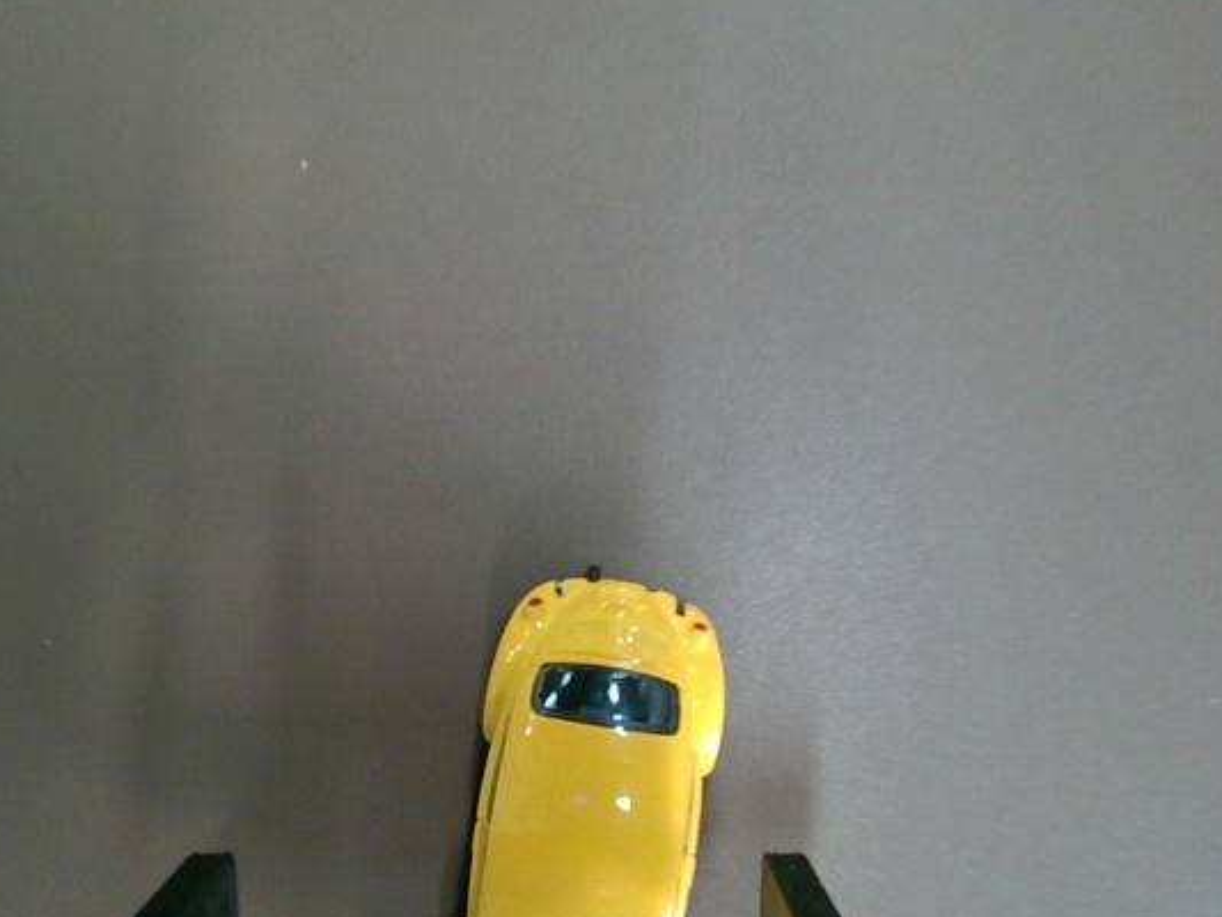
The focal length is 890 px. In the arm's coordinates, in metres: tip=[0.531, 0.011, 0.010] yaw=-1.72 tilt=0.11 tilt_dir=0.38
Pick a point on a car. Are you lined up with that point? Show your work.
Car: at (604, 698)
Where the gripper would land: (501, 870)
Error right in the image ≈ 0.019 m
Error up in the image ≈ 0.033 m
Image right, in the arm's axes = (cos(yaw), sin(yaw)) = (cos(-1.72), sin(-1.72)) = (-0.149, -0.989)
Image up, in the arm's axes = (-sin(yaw), cos(yaw)) = (0.989, -0.149)
Move = error right × image right + error up × image up = 0.019 × (-0.149, -0.989) + 0.033 × (0.989, -0.149) = (0.030, -0.024) m
Goal = tip + move = (0.531, 0.011) + (0.030, -0.024) = (0.561, -0.013) m
Length of the move = √(0.030² + (-0.024)²) = 0.038 m
Lined up (within 0.02 m)? 0.038 ≥ 0.02, so no
